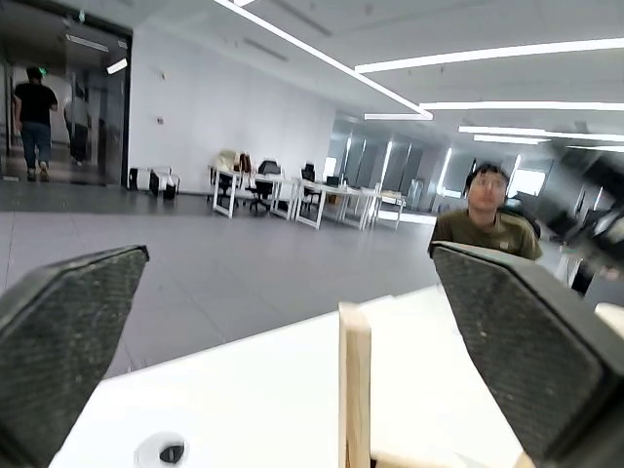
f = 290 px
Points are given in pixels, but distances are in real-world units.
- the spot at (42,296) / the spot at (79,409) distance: 3.4 centimeters
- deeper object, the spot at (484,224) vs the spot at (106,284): the spot at (484,224)
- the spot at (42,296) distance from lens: 6.6 centimeters
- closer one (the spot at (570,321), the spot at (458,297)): the spot at (570,321)
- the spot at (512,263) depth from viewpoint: 7.3 centimeters
